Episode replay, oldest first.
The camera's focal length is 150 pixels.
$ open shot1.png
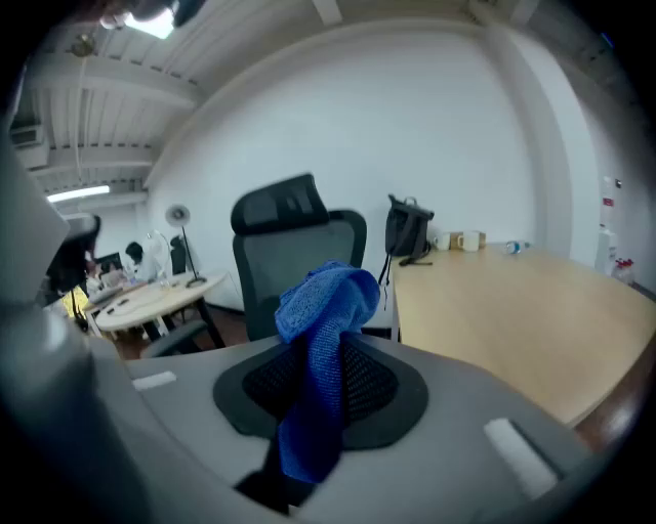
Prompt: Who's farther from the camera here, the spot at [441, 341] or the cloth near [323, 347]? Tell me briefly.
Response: I'd go with the spot at [441, 341].

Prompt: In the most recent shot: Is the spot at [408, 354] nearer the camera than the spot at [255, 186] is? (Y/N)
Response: Y.

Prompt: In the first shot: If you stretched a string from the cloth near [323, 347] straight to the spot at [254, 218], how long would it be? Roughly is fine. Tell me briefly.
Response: 0.42 meters

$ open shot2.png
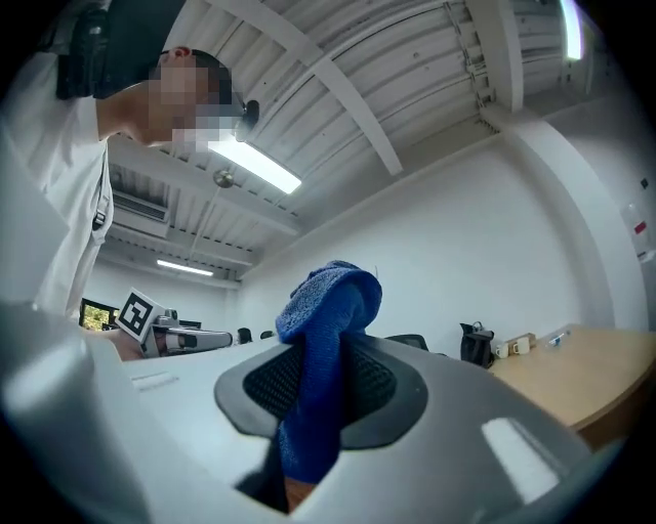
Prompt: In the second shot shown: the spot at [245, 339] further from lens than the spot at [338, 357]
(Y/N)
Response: Y.

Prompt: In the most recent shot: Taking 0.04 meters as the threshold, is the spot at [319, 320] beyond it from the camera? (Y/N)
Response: Y.

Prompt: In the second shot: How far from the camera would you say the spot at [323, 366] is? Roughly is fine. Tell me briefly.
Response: Approximately 0.09 meters.

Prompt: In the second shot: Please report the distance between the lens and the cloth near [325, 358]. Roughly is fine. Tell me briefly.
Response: It's about 0.09 meters away.

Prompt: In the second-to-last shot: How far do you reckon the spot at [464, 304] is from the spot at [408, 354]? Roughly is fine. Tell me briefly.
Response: I'd say 0.24 meters.

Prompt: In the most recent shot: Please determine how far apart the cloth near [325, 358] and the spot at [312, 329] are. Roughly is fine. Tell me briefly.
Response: Straight line: 0.02 meters.

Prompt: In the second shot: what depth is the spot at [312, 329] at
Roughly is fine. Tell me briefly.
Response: About 0.09 meters from the camera.

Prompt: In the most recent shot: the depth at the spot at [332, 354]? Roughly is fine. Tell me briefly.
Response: About 0.09 meters from the camera.

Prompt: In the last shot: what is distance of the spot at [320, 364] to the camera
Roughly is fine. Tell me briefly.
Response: The depth is 0.09 meters.

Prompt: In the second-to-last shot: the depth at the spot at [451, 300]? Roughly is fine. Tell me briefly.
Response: It's about 0.23 meters away.

